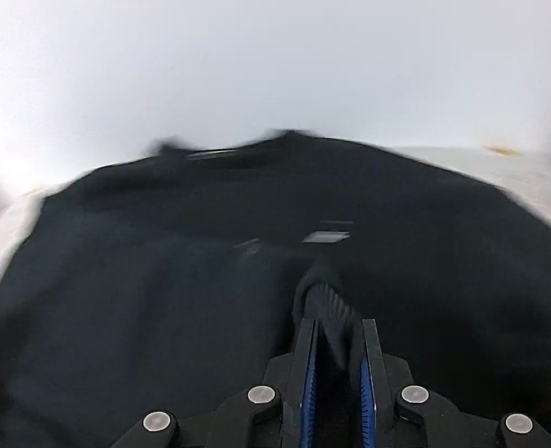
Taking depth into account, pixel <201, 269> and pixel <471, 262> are 0.18 m apart.
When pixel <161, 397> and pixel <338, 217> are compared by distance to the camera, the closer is pixel <161, 397>.
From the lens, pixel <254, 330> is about 0.19 m away.
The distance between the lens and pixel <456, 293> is 0.18 m.
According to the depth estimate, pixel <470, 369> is 0.15 m from the camera.
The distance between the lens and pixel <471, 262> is 0.20 m.
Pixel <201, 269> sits 0.23 m from the camera.
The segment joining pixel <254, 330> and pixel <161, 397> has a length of 0.07 m.
